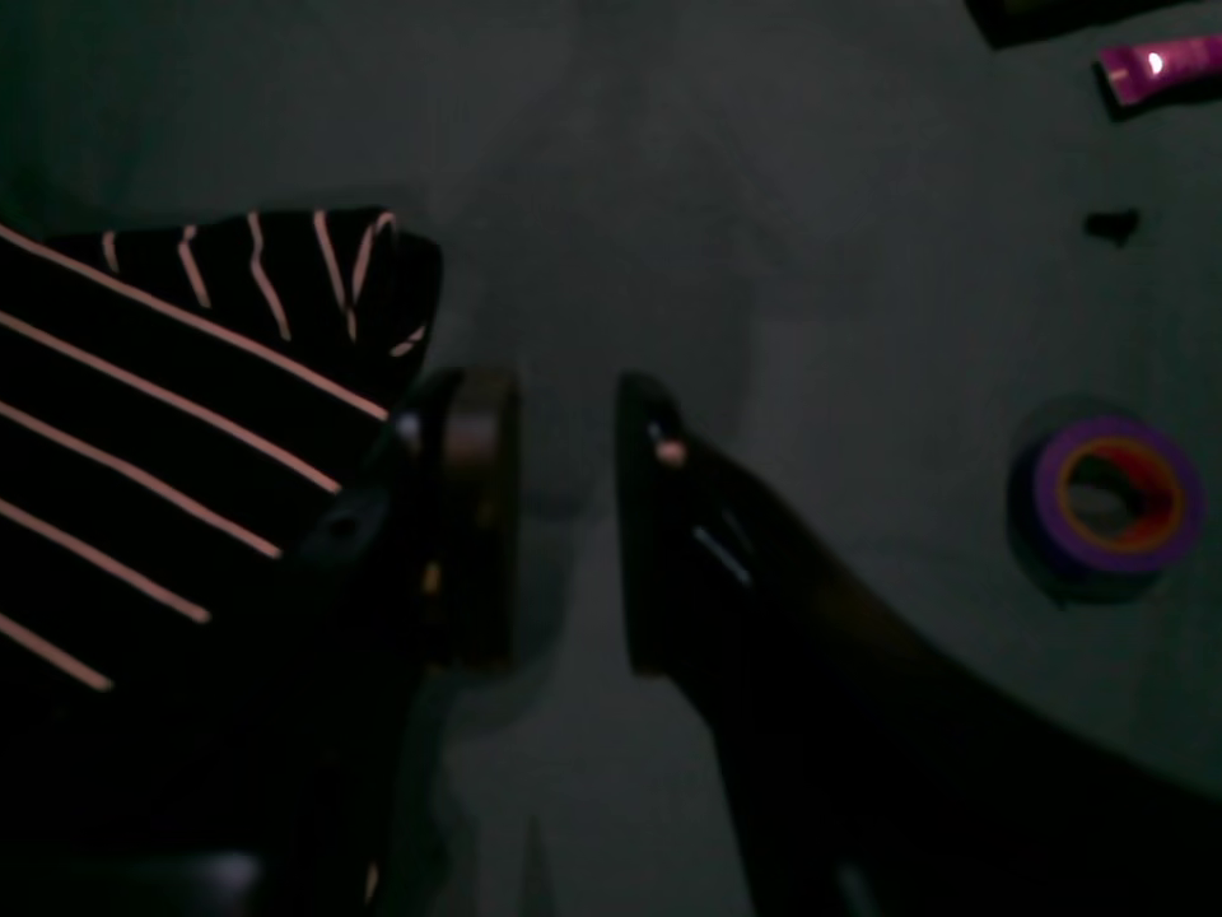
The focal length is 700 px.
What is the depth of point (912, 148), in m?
0.26
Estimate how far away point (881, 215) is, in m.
0.25
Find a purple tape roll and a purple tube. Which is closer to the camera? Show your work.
Purple tape roll: pixel (1082, 549), depth ≈ 21.7 cm
Purple tube: pixel (1150, 68), depth ≈ 24.9 cm
Depths: 21.7 < 24.9
Closer to the camera: purple tape roll
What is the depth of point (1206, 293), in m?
0.24
